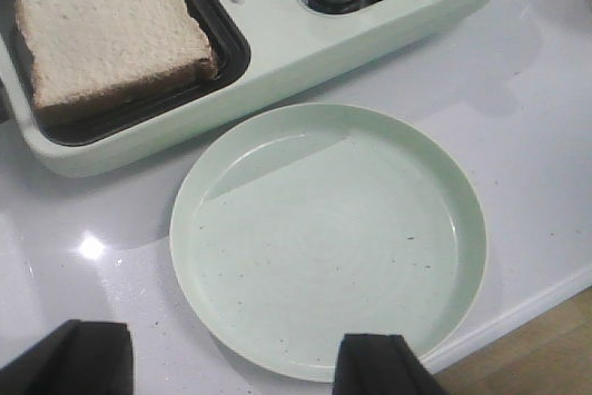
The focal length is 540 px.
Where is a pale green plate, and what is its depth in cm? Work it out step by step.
Location: (328, 239)
Edge pixels: (179, 282), (474, 193)
Size in the image = √((474 − 179)² + (282 − 193)²) = 308 px
True size ≈ 18.5 cm
Distance = focal length × true size / size in the image = 540 × 18.5 / 308 = 32.4 cm
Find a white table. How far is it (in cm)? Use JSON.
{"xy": [12, 289], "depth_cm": 34.9}
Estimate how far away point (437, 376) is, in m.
0.307
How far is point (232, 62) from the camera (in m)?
0.336
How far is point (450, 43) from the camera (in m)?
0.409
